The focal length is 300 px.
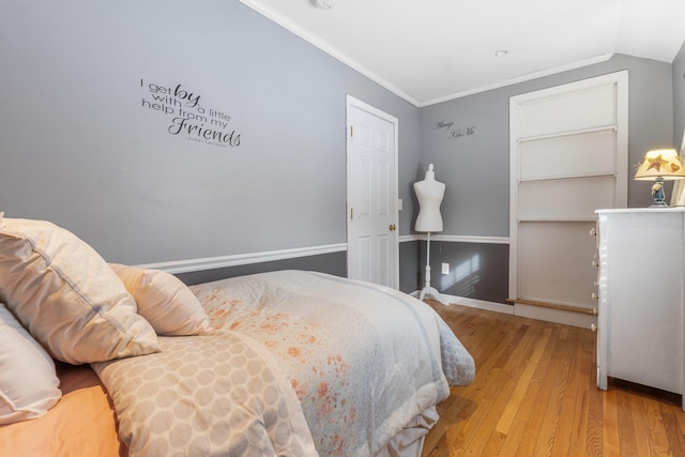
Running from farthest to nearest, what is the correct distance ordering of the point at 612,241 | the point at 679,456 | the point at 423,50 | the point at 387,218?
1. the point at 387,218
2. the point at 423,50
3. the point at 612,241
4. the point at 679,456

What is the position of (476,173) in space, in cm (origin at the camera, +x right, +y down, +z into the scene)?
(147, -60, 327)

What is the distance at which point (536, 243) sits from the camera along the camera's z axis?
9.73 ft

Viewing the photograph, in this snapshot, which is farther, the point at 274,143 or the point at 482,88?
the point at 482,88

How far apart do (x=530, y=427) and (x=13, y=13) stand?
2.83 meters

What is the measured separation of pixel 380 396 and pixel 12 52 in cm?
189

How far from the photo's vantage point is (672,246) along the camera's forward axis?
1554 millimetres

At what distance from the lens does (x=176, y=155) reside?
1.61 meters

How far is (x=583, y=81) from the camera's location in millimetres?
2676

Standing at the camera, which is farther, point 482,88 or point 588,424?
point 482,88

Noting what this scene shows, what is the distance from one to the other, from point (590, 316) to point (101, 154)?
12.1 ft

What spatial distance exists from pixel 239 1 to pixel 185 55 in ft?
1.83

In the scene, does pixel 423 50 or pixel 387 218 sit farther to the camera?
pixel 387 218

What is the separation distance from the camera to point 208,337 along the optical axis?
33.9 inches

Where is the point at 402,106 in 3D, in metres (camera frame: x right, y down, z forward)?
(0.68, -1.38, 3.38)

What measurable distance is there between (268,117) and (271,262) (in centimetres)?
100

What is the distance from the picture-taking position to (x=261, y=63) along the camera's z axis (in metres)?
2.00

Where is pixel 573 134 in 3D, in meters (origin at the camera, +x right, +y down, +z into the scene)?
(2.12, -0.87, 2.75)

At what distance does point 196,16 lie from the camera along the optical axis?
1.67 m

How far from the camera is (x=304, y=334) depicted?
95cm

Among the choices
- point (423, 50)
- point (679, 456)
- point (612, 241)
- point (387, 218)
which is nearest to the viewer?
point (679, 456)

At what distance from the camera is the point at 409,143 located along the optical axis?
3512 mm

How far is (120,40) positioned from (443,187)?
2900mm
